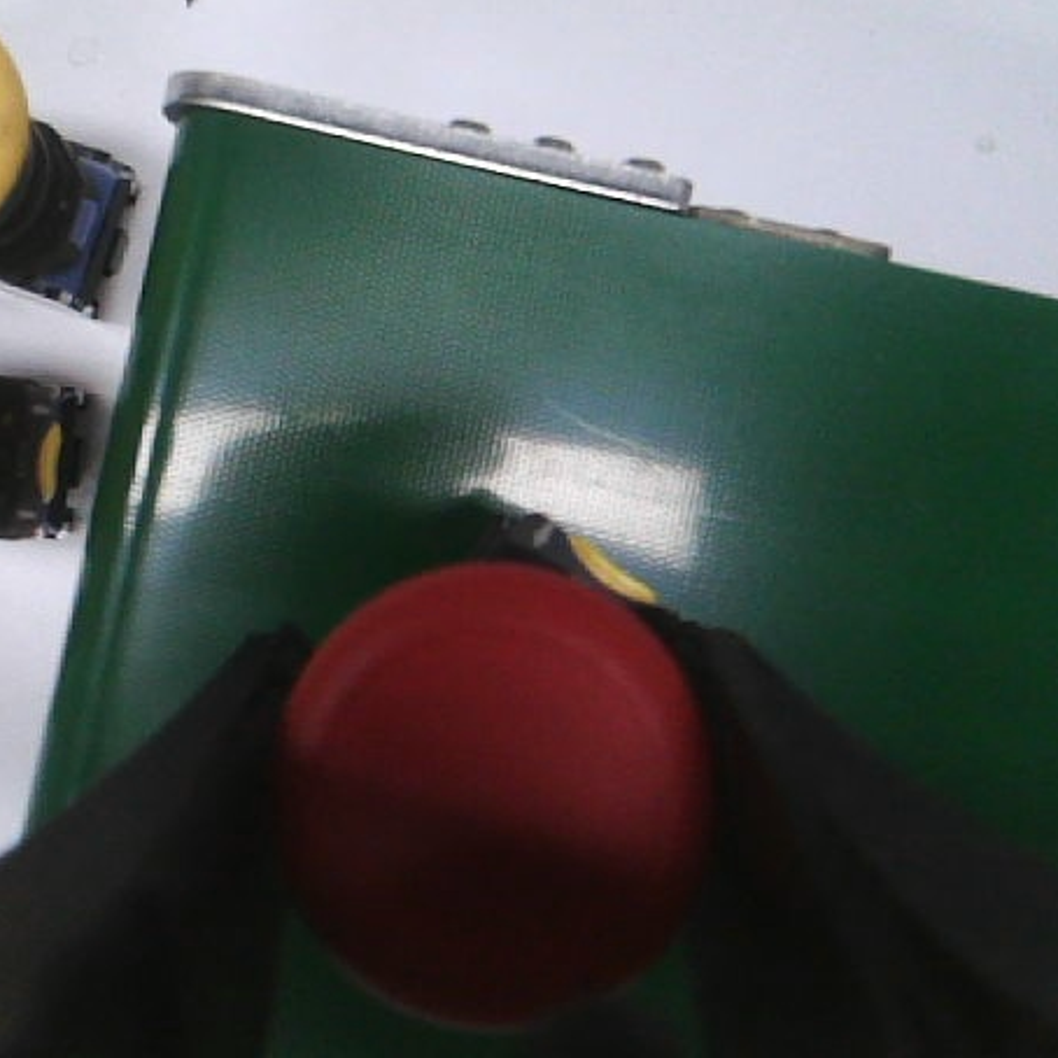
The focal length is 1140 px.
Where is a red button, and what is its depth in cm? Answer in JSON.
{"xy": [495, 777], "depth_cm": 9.9}
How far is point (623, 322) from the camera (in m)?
0.17
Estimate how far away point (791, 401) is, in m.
0.17
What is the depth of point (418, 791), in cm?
10.0
